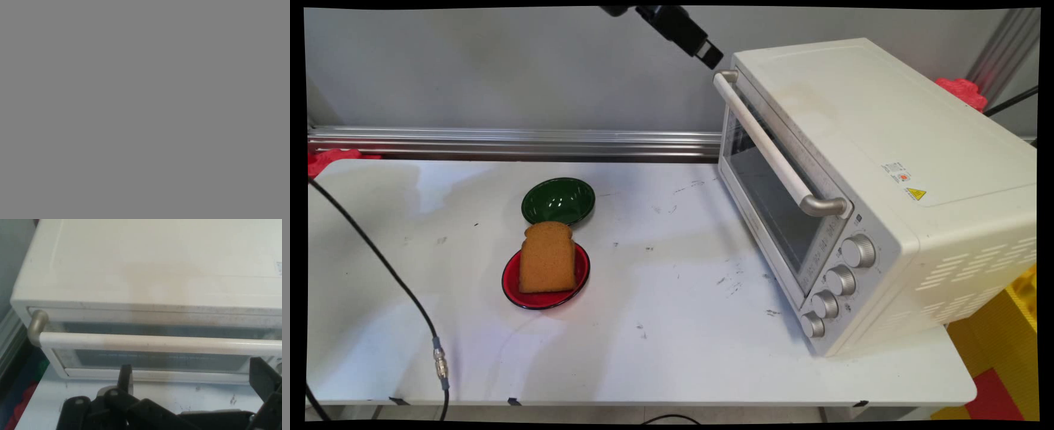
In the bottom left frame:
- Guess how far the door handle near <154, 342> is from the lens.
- About 0.346 m from the camera.
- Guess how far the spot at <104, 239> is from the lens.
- About 0.419 m from the camera.
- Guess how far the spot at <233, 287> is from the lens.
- About 0.373 m from the camera.
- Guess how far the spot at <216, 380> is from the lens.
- About 0.559 m from the camera.
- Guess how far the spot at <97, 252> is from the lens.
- About 0.405 m from the camera.
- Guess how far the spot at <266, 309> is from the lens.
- About 0.360 m from the camera.
